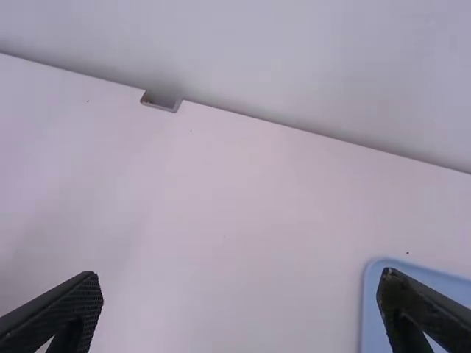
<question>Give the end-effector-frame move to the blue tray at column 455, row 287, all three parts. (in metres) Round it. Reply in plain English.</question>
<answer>0.28 meters to the right, 0.22 meters down and 0.20 meters forward from the fingertips.</answer>
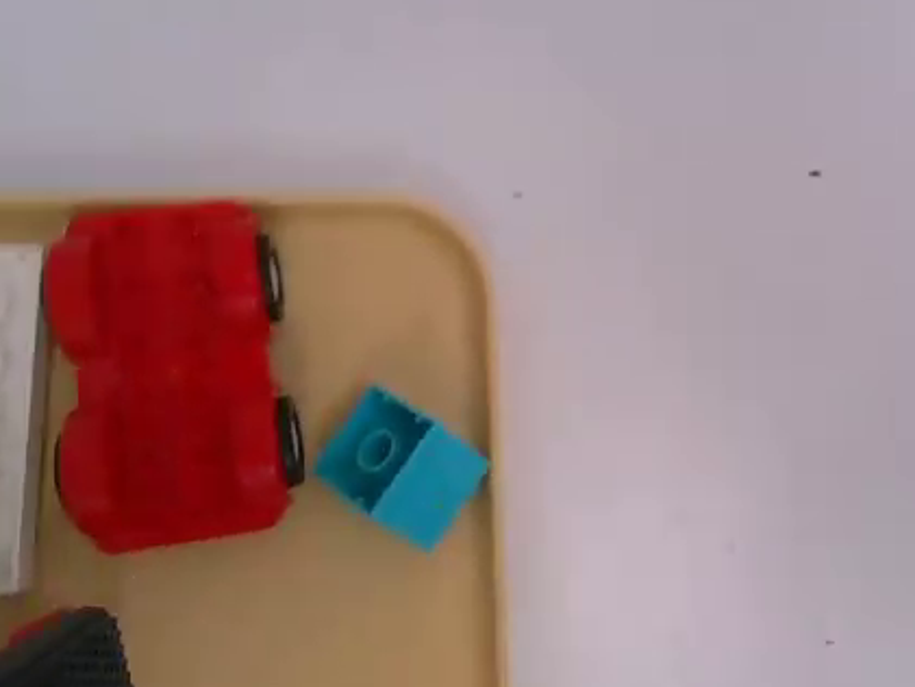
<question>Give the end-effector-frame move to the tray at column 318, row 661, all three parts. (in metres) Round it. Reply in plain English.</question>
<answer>0.06 meters to the left, 0.12 meters down and 0.11 meters forward from the fingertips.</answer>
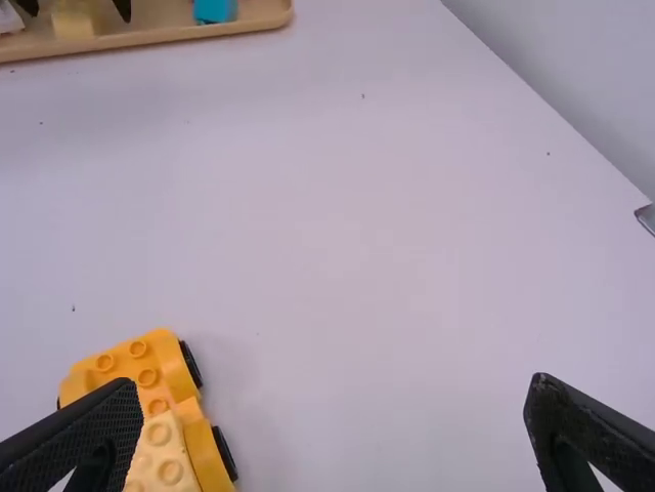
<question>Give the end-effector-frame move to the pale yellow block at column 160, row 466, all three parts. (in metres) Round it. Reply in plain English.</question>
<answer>0.07 meters to the left, 0.08 meters down and 0.04 meters forward from the fingertips.</answer>
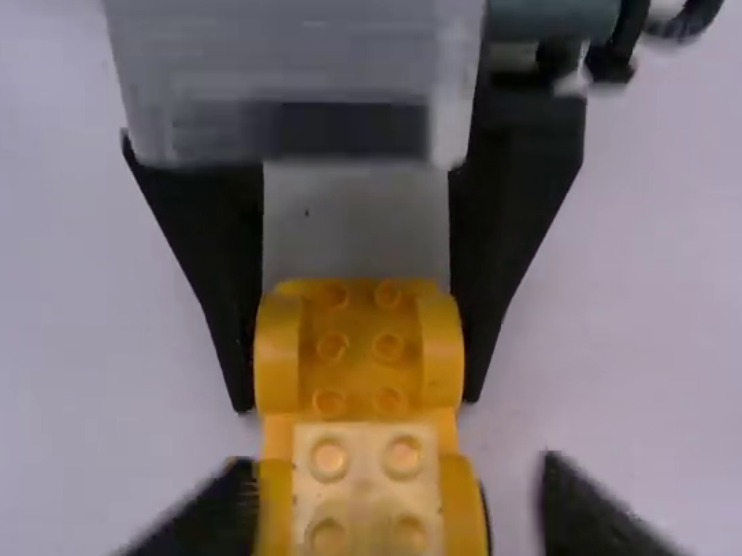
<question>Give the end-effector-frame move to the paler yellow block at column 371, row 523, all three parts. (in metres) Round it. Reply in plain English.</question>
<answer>0.01 meters to the left, 0.02 meters down and 0.01 meters forward from the fingertips.</answer>
